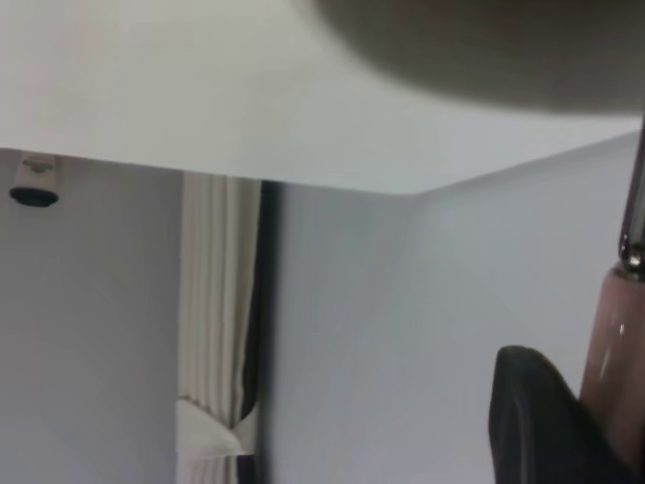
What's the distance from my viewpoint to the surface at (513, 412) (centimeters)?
10.9 centimeters
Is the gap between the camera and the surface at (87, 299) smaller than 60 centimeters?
no
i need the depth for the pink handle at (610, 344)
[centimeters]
10.8 centimeters
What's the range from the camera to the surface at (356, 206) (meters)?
0.840 meters
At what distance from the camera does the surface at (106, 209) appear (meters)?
1.338 meters
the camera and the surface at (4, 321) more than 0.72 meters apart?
yes
